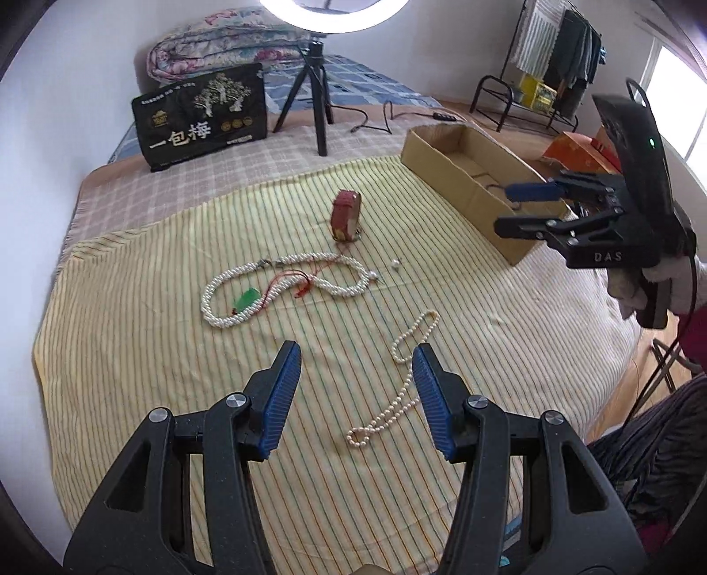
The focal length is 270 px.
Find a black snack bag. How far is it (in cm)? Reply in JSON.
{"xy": [190, 118], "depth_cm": 33.2}
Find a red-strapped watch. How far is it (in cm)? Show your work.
Location: (347, 204)
Edge pixels: (342, 241), (348, 190)
Apparent size = sqrt((348 - 342)**2 + (241 - 190)**2) = 51 px
Actual size ~ 5.5 cm
Depth = focal length * actual size / apparent size = 270 * 5.5 / 51 = 29.1 cm
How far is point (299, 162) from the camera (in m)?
0.39
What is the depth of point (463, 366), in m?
0.24
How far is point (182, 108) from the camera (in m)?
0.31
